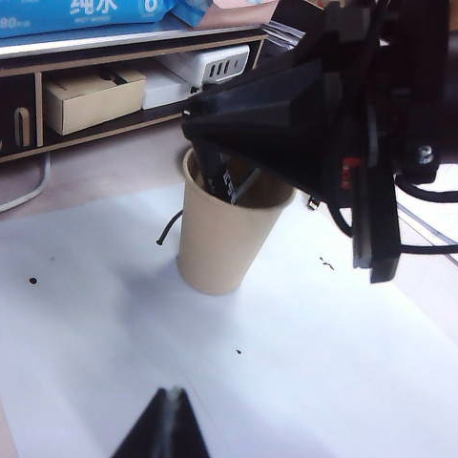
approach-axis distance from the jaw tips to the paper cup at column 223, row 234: 17.1 centimeters.
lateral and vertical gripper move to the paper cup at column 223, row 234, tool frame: Right by 1.2 centimeters, then down by 5.4 centimeters.
